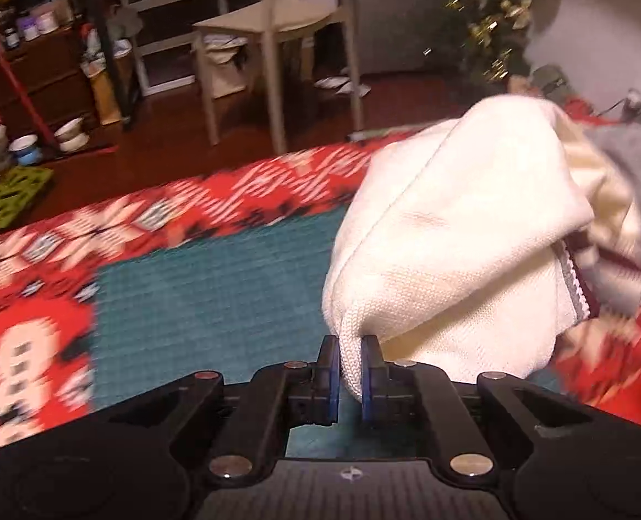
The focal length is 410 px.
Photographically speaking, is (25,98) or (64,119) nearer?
(25,98)

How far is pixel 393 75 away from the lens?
1.618 meters

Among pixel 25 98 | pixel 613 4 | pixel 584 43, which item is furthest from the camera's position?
pixel 25 98

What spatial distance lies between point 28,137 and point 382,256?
1840mm

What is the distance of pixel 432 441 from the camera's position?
0.222ft

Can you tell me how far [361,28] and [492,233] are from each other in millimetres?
1562

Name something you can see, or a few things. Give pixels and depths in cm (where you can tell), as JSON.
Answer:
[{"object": "cream knit sweater", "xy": [458, 224]}, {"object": "teal mat", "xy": [211, 295], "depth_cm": 29.0}]

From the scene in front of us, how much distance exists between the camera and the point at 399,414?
0.092 meters

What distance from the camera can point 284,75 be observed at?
1.512 meters

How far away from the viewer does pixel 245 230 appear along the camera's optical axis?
13.05 inches

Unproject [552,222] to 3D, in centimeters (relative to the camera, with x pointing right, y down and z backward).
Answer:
(9.9, -1.6, -15.5)

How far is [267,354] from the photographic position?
0.839 feet

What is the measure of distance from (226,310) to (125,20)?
1.659 metres

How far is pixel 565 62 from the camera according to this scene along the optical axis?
1.136m

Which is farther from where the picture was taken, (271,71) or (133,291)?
(271,71)

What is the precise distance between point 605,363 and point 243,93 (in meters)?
1.648

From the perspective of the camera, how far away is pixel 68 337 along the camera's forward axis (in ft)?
0.882

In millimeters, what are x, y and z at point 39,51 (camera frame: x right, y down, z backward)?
(-1135, -807, -1181)
